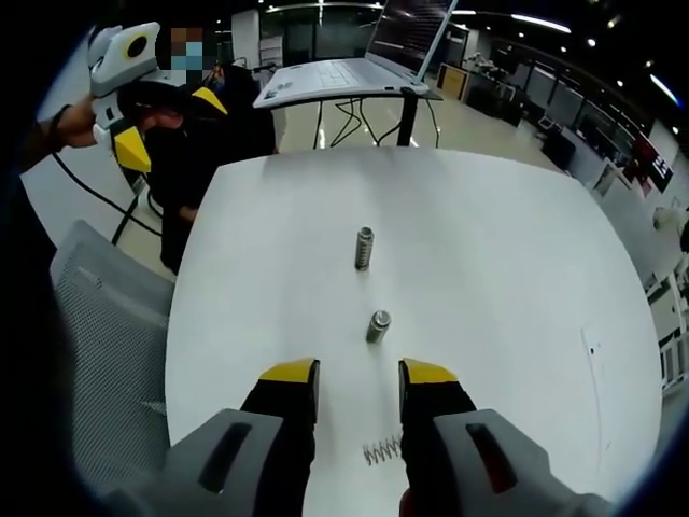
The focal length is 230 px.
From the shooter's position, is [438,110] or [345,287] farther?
[438,110]

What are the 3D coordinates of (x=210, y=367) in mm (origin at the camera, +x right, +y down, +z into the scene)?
(-146, 106, 181)

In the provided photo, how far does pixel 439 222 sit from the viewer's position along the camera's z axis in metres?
0.303

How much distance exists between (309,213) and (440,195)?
0.209 meters

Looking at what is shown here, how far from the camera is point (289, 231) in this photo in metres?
0.282

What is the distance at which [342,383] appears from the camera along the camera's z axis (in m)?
0.186

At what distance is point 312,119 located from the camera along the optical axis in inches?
93.02

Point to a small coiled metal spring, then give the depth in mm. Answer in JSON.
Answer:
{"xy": [379, 449], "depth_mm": 150}

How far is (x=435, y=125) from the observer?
237.6 centimetres

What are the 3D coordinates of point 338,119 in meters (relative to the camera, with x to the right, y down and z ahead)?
(-0.179, -1.725, 2.334)

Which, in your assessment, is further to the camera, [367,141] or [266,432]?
[367,141]

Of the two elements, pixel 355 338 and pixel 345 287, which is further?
pixel 345 287

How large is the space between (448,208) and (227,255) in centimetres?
32.0

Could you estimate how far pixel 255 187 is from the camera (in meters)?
0.332

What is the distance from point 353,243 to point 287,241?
81 millimetres

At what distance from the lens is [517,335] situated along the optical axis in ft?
0.693

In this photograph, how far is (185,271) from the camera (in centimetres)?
24.0

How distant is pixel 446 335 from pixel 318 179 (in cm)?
29.0
